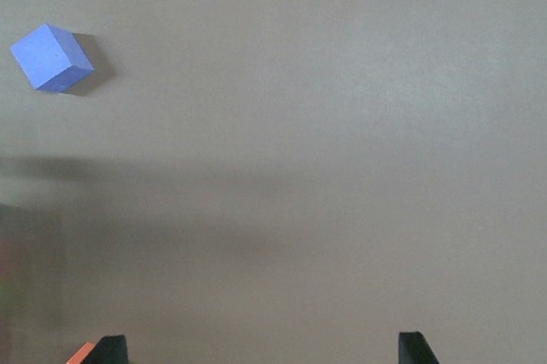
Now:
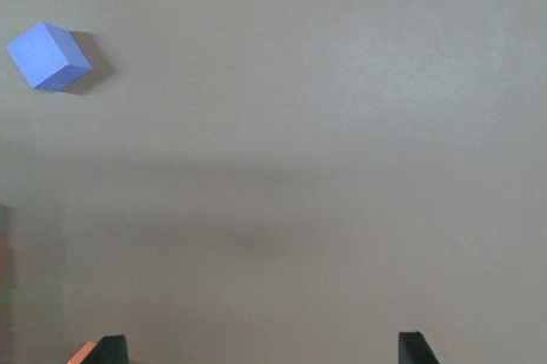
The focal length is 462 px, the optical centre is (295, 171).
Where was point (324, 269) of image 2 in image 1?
[322, 270]
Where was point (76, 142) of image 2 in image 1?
[77, 143]
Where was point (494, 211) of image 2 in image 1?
[490, 213]
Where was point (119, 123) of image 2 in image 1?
[120, 124]
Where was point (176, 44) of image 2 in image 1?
[178, 47]
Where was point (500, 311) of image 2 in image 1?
[496, 313]
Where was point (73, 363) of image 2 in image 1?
[72, 363]
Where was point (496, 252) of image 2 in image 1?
[493, 255]
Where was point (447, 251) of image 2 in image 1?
[444, 253]
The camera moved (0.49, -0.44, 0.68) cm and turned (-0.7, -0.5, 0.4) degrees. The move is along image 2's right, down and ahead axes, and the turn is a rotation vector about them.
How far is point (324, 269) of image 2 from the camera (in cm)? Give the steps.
Same point in image 1: (322, 270)
Lens distortion: small
Corrected for the turn = (322, 270) rotated by (0.7, 0.5, -0.4) degrees = (327, 264)
Shift in y = 264 - 269 = -5 px, too small to triangulate
Depth by eye ≈ 64.6 cm
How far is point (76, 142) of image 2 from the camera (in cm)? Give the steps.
Same point in image 1: (77, 143)
Lens distortion: small
Corrected for the turn = (77, 143) rotated by (0.7, 0.5, -0.4) degrees = (82, 139)
Shift in x = 82 - 76 = 6 px, too small to triangulate
Depth by eye ≈ 65.0 cm
